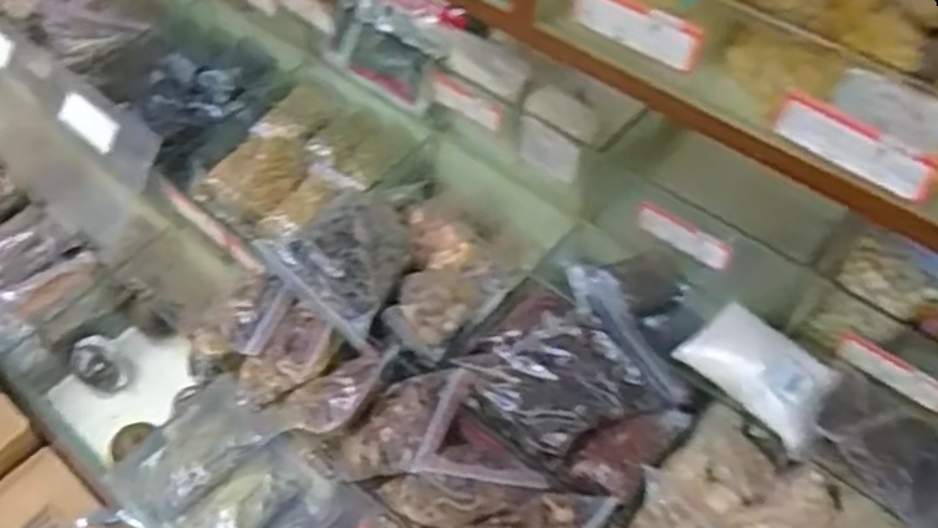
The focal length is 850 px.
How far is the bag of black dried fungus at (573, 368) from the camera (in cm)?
77.5
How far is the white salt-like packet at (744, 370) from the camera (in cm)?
73.4
